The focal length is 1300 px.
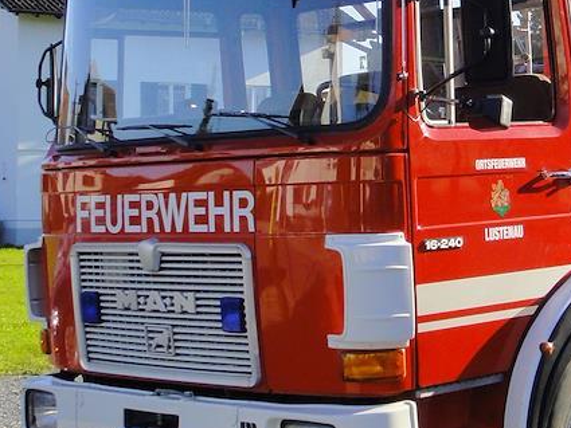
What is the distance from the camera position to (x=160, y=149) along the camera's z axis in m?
5.48

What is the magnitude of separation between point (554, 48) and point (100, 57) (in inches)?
79.2

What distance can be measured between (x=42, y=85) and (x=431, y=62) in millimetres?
2304

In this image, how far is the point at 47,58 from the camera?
6.57 metres

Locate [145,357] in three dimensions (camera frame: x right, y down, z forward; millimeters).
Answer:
(-569, 592, 5583)

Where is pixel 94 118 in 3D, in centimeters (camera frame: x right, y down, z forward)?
(-83, -43, 590)

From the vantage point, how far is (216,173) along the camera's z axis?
5.22m

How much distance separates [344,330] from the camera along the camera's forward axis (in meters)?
4.82

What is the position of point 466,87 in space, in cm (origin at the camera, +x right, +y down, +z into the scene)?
(71, -50, 506)

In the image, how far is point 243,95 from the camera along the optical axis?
5296mm

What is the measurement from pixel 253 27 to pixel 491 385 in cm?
174

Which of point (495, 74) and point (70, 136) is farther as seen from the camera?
point (70, 136)

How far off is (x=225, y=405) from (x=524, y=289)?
128 cm

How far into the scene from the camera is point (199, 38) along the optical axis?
5.46 m

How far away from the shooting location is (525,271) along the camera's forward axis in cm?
527

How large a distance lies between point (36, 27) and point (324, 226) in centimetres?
3487

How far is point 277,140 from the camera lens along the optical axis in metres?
5.08

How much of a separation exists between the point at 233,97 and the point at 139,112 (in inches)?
21.2

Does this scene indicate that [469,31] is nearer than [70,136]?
Yes

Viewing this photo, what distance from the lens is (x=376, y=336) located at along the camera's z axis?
4775mm
